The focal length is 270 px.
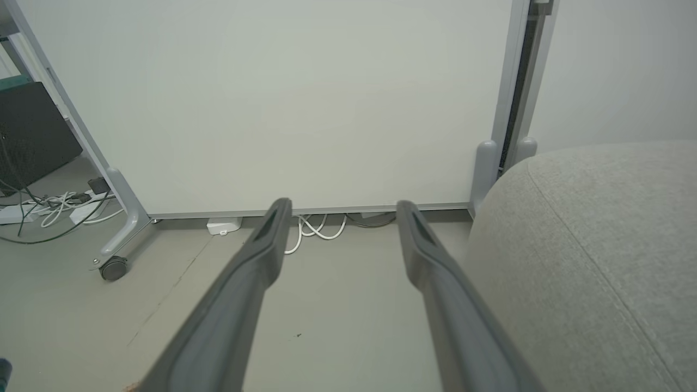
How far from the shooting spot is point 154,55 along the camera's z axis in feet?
1.753

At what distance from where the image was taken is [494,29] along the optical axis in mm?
454

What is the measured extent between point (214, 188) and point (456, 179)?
0.625 meters

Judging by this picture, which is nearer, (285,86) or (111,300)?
(285,86)

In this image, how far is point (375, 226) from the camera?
2.449ft

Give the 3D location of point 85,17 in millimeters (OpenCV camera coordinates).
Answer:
(-526, -358, 503)

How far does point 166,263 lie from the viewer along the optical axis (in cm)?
72.6

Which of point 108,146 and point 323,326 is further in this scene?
point 108,146

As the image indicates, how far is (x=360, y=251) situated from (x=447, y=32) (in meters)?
0.504

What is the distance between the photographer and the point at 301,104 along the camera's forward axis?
0.564m

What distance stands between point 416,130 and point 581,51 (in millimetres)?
319

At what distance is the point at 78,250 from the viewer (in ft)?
2.700

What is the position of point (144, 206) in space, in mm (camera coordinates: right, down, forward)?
(-606, 34, 786)

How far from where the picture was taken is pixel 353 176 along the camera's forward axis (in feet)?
2.139

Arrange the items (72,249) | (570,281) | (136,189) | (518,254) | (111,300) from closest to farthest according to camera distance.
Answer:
(570,281) < (518,254) < (111,300) < (136,189) < (72,249)

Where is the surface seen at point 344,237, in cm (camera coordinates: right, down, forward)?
(-0.3, 11.6, 72.9)

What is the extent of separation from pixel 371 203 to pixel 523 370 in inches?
25.34

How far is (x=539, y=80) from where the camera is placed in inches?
19.40

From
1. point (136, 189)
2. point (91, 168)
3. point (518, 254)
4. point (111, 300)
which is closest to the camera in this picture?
point (518, 254)

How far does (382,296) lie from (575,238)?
0.416 metres

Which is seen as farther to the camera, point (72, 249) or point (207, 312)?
point (72, 249)

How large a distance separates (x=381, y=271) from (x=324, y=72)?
1.472 feet

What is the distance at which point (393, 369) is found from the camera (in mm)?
444
